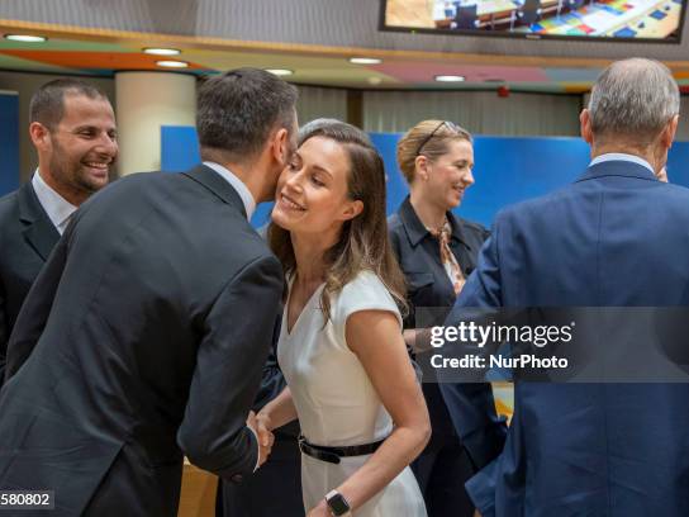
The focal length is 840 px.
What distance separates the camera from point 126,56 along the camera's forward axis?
6413mm

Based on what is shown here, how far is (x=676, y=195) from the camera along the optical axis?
1646 mm

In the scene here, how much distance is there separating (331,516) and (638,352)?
0.70 m

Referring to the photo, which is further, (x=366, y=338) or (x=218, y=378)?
(x=366, y=338)

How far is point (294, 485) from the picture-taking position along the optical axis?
2.23 metres

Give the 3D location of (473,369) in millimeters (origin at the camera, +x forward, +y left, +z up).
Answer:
(1856, -284, -245)

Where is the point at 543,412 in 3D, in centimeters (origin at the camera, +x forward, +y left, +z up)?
(172, -41, -31)

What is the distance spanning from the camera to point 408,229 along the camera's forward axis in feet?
9.92

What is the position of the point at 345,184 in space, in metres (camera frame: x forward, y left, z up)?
(1.90, 0.00, 0.17)

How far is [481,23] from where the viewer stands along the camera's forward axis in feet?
16.4

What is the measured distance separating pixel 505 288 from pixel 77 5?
3.54 meters

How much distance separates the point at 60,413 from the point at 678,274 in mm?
1159

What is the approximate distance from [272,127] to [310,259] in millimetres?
400

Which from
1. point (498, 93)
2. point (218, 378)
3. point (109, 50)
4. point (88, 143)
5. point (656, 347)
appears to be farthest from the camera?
point (498, 93)

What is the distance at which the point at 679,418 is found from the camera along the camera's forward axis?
1.63 meters

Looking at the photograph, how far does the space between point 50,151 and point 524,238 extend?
1.42 m

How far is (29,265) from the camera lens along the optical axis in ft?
6.99

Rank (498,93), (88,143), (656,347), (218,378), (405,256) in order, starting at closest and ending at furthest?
(218,378) < (656,347) < (88,143) < (405,256) < (498,93)

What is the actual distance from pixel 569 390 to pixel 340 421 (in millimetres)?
487

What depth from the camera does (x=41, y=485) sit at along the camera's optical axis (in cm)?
142

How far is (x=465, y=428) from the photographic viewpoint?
6.09 ft

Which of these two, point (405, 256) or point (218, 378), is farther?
point (405, 256)

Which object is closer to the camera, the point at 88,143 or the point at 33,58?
the point at 88,143
